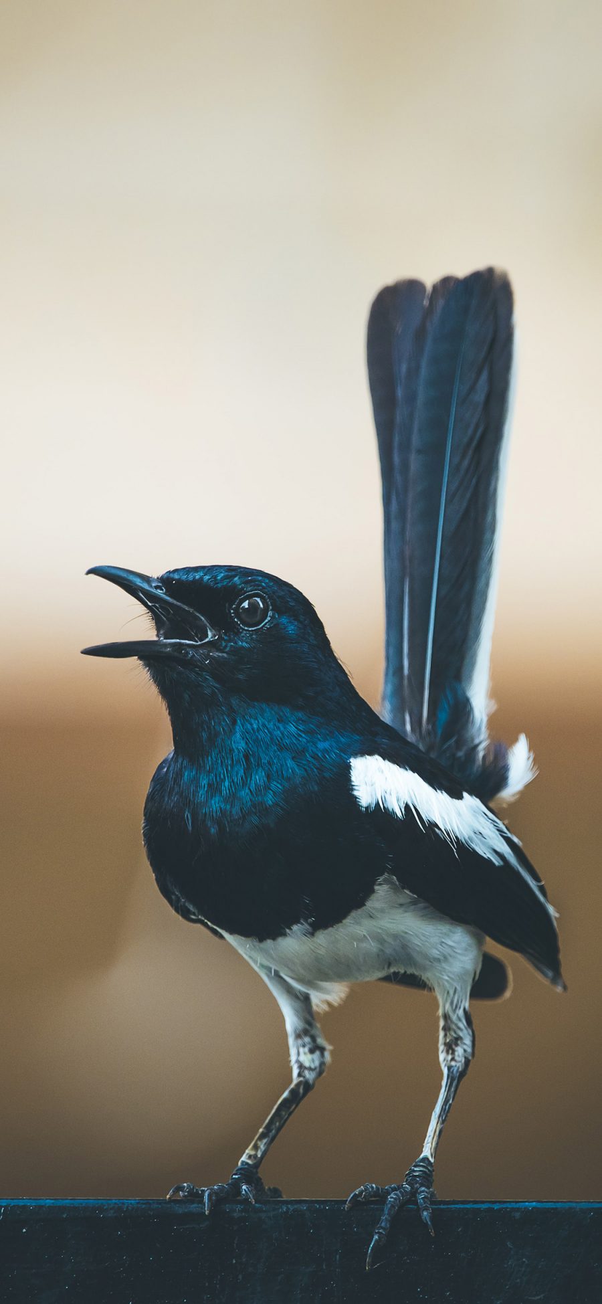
How wide is the bird at (357,776) where the fingers would close on it, in cm?
Approx. 7.7 centimeters.
